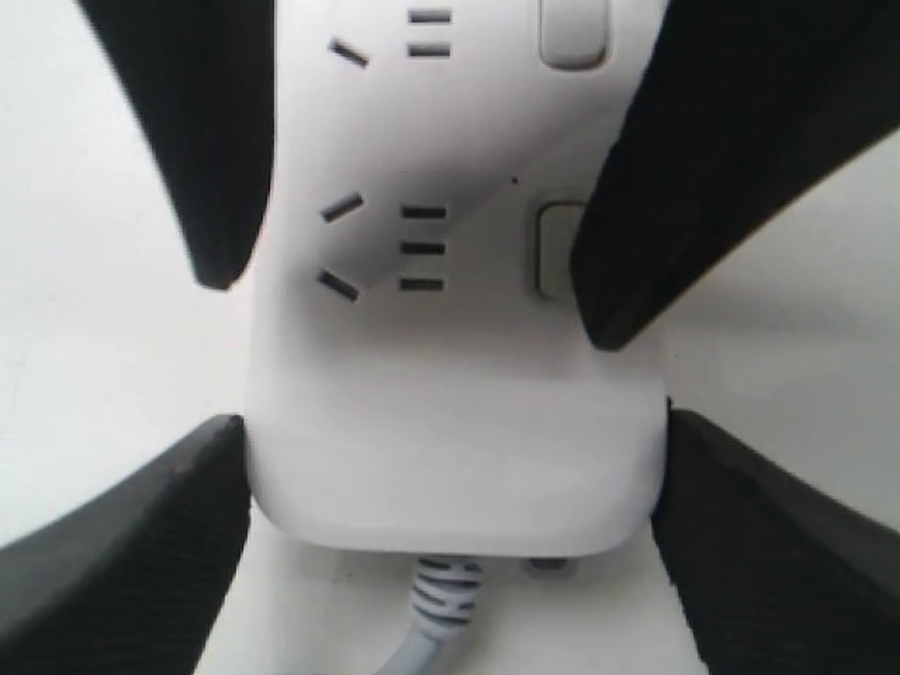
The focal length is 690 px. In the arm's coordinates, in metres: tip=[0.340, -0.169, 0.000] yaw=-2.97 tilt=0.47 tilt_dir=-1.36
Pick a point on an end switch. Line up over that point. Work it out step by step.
End switch: at (550, 251)
Going straight down, the gripper lands at: (456, 490)
Gap right in the image ≈ 0.015 m
Gap up in the image ≈ 0.040 m
Image right, in the arm's axes = (cos(yaw), sin(yaw)) = (cos(-2.97), sin(-2.97)) = (-0.985, -0.171)
Image up, in the arm's axes = (-sin(yaw), cos(yaw)) = (0.171, -0.985)
Move = gap right × image right + gap up × image up = 0.015 × (-0.985, -0.171) + 0.040 × (0.171, -0.985) = (-0.008, -0.042) m
Goal = tip + move = (0.340, -0.169) + (-0.008, -0.042) = (0.332, -0.211) m
Length of the move = √((-0.008)² + (-0.042)²) = 0.043 m
Lined up before moving (within 0.02 m)? 0.043 ≥ 0.02, so no
